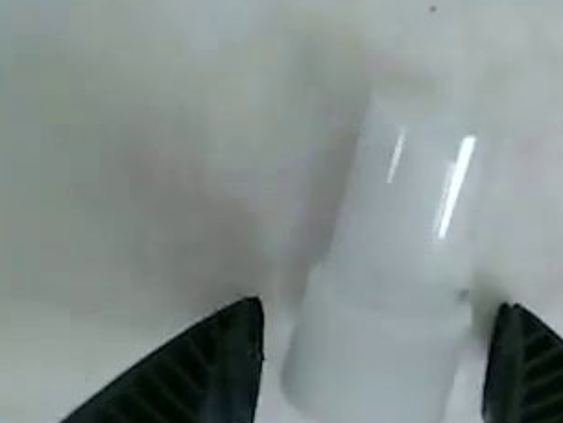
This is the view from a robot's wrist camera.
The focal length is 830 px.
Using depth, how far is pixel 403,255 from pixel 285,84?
3.3 cm
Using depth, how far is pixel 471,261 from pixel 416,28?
3.8 cm
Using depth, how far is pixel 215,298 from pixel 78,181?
2.9 cm
